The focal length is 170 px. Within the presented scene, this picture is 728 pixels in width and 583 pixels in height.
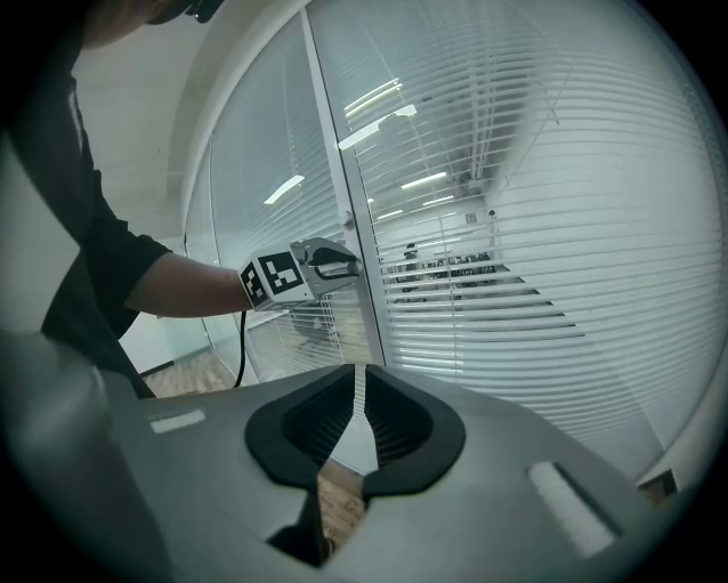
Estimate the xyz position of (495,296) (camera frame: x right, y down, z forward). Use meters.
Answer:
(0.229, 0.009, 0.258)

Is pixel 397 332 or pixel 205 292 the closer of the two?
pixel 205 292

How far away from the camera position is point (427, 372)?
364 mm

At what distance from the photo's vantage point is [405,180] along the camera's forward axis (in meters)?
0.282

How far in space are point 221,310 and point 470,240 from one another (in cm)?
41.8

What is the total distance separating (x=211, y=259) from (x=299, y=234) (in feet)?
2.949

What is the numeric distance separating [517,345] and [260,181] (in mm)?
819

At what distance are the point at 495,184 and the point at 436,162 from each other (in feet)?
0.354

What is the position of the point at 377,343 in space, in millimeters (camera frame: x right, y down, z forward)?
(30, 121, 386)

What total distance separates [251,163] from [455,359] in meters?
0.886

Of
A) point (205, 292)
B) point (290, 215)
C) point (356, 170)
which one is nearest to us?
point (205, 292)

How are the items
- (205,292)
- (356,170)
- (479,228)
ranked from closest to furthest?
1. (205,292)
2. (479,228)
3. (356,170)

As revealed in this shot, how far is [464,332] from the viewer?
0.993 ft

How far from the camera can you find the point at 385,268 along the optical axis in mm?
352

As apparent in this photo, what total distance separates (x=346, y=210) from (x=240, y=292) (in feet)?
0.815

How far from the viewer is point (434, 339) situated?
33.8 centimetres

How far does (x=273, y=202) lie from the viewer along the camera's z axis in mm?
458

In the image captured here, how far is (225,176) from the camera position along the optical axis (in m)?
0.614

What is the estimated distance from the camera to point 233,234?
25.35 inches

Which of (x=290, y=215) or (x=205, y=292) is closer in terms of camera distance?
(x=205, y=292)

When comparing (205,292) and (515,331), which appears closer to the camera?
(205,292)

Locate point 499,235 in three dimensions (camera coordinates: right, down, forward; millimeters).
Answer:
(220, -90, 230)

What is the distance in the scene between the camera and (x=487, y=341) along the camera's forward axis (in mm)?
283
